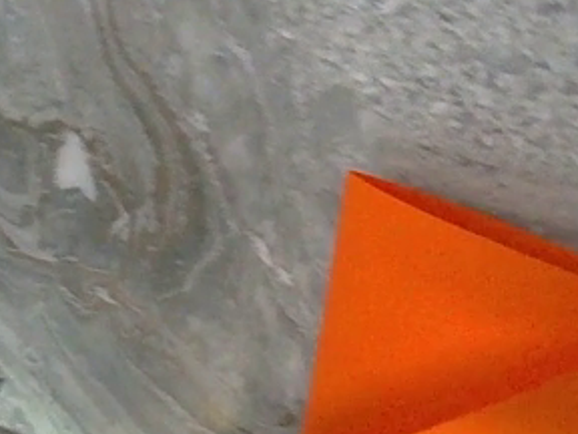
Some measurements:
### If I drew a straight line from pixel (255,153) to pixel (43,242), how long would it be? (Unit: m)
Approximately 0.10m.

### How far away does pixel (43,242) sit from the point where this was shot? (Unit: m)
Approximately 0.24m.

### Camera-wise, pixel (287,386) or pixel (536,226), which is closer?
Pixel (536,226).

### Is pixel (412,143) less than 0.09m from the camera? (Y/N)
N.

